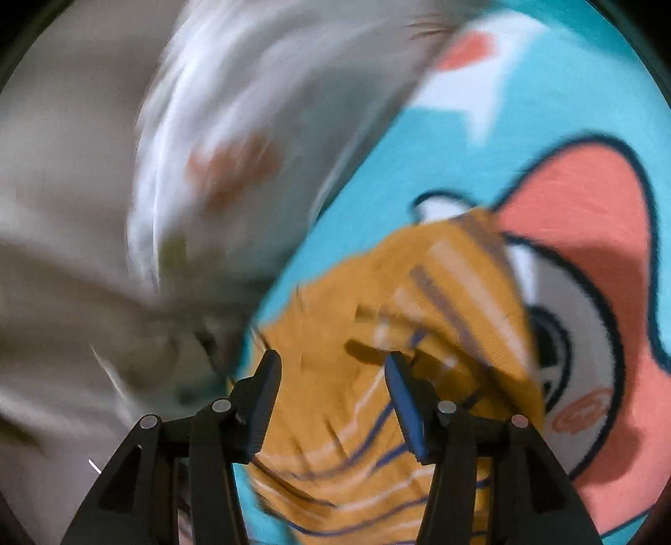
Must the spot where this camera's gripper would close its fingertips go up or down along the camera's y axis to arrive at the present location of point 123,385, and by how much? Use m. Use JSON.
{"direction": "down", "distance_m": 0.121}

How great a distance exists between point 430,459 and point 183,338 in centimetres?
41.5

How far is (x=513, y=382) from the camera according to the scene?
90 mm

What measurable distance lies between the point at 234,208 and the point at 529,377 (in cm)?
24.7

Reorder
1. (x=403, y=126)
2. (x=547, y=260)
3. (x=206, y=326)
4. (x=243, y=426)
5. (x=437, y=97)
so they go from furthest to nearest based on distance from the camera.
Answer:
(x=206, y=326) > (x=403, y=126) > (x=437, y=97) > (x=547, y=260) > (x=243, y=426)

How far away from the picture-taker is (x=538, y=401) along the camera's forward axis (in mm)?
80

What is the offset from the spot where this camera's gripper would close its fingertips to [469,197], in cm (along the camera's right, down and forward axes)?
(7.9, -9.0, 0.1)

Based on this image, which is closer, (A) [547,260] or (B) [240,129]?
(A) [547,260]

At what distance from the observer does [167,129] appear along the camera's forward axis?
0.445ft

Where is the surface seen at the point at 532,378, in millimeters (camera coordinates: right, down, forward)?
(91, 41, 85)

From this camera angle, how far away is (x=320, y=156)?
201 mm

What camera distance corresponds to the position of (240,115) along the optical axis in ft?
0.466

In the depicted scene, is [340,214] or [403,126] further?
[340,214]

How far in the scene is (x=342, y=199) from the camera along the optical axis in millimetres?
224

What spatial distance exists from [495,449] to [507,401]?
0.042 m

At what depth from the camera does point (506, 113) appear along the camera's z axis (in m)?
0.101

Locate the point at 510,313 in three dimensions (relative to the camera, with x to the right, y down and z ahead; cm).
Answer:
(8.3, 1.2, 9.9)

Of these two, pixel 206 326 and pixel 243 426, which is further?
pixel 206 326

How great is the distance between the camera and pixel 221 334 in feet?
1.413

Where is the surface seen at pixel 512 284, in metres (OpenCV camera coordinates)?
(0.088, -0.002, 0.104)

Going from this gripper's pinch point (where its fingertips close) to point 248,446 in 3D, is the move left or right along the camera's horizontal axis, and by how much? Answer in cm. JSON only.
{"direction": "left", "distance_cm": 2.6}

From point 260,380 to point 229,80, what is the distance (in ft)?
0.591

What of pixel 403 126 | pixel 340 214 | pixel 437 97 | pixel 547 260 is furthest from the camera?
pixel 340 214

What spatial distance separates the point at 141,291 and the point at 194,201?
0.223 metres

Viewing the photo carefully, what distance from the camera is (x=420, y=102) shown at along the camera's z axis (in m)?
0.152

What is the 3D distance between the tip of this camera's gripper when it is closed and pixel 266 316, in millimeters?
222
